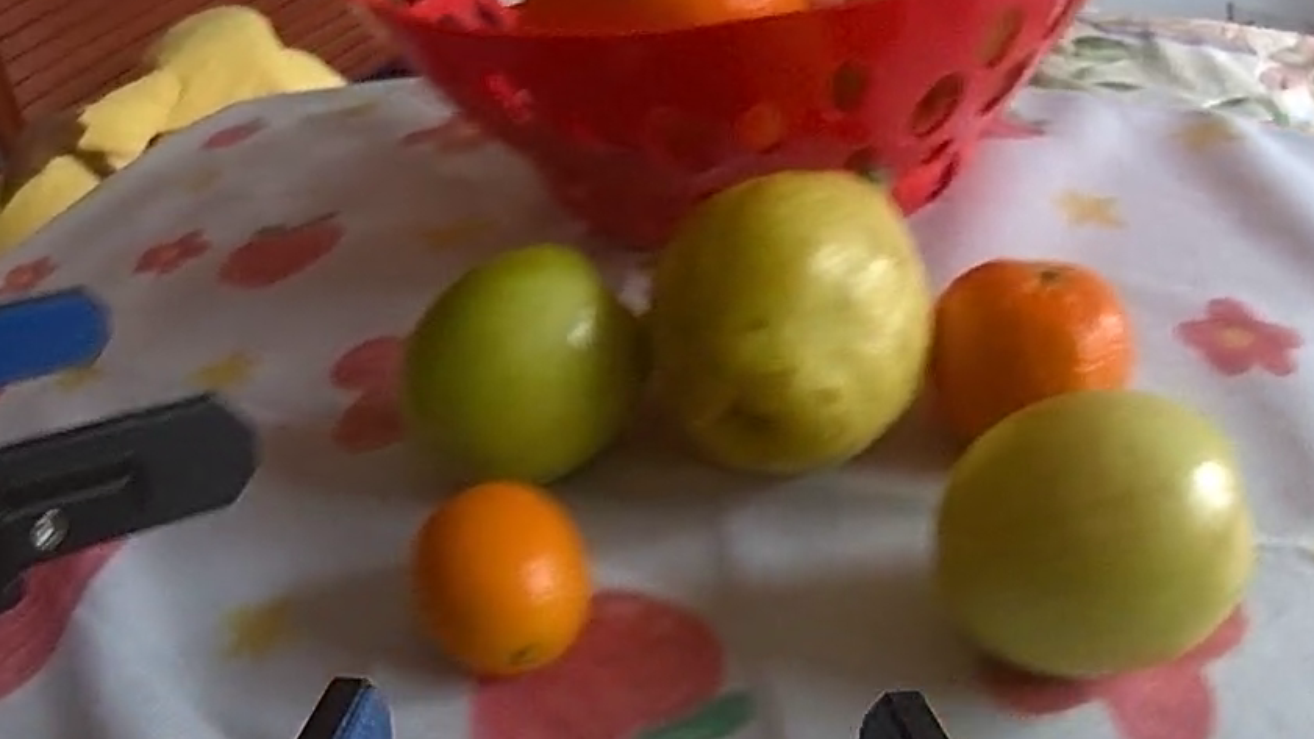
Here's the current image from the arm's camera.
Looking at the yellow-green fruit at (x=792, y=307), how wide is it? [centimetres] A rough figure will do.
5 centimetres
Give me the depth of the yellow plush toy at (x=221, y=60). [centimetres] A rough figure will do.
69 centimetres
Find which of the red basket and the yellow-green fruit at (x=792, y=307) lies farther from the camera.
The red basket
